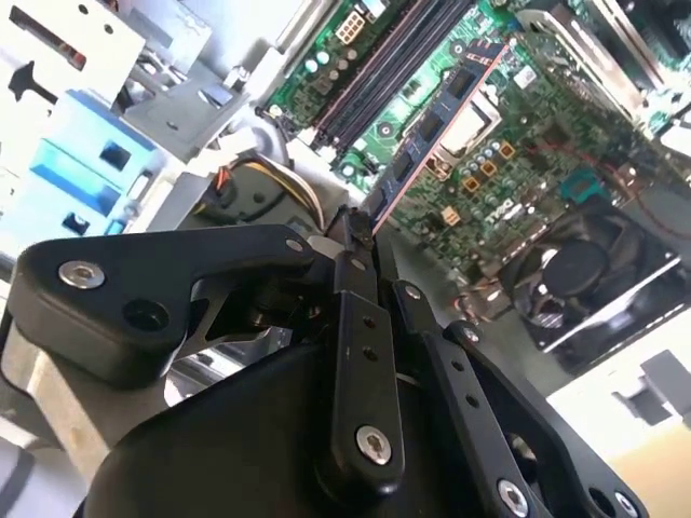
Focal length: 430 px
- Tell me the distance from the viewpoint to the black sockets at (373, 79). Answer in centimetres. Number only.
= 30.5
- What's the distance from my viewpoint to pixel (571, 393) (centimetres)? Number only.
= 25.7
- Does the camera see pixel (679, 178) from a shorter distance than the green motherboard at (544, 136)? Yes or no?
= yes
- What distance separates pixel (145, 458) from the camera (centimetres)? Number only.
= 5.3
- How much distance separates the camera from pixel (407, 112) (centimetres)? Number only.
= 32.4
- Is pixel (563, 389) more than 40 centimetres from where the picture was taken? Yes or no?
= no
